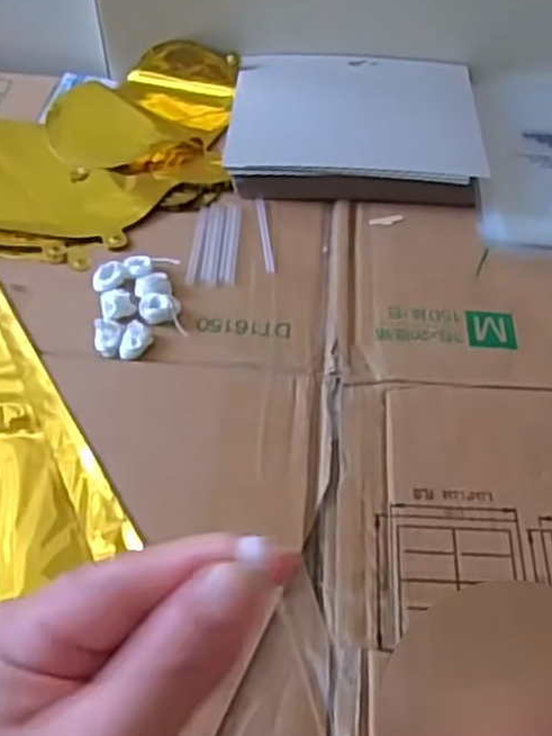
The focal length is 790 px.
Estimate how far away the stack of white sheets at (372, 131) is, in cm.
66.5
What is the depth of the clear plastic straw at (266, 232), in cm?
59.4
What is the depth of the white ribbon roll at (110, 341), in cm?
51.1
